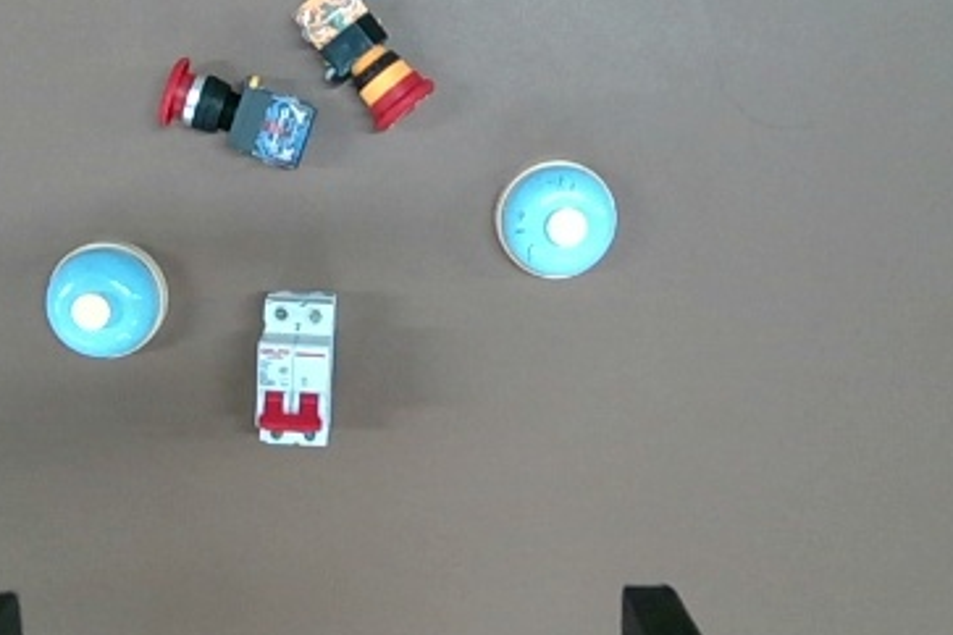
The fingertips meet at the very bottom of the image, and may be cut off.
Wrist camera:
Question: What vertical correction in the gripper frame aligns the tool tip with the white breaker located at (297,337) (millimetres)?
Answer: Down by 32 mm

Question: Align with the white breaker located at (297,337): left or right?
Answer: Left

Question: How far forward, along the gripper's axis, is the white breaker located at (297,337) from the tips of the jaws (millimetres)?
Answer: 353 mm

